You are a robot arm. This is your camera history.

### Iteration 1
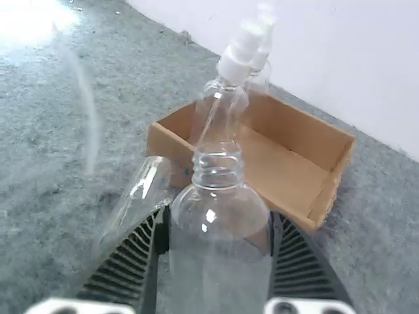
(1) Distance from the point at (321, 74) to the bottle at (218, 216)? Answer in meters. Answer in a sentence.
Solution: They're about 0.428m apart.

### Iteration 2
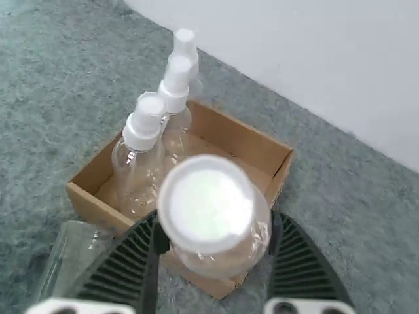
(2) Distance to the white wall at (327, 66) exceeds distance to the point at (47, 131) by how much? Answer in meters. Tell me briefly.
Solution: Approximately 0.071m.
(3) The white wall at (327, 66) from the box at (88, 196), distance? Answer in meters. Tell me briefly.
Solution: 0.336m or so.

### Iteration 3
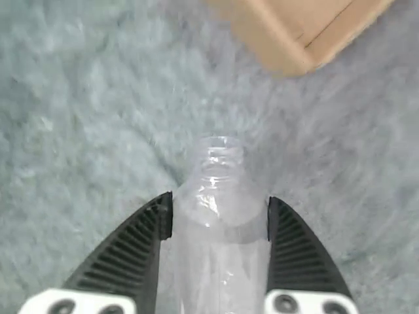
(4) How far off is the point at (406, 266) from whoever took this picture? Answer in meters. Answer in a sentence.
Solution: I'd say 0.226m.
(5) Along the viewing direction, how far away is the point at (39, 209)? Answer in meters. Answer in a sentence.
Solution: The depth is 0.199m.
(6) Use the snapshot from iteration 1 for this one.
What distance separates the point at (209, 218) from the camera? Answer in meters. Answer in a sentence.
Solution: It's 0.127m away.
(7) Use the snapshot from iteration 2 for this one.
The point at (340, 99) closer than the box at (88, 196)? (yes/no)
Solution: No
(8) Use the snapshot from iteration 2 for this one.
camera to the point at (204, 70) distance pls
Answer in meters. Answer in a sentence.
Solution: The point at (204, 70) sits about 0.460m away.
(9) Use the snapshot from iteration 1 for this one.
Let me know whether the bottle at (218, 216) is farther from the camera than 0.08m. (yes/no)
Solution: Yes
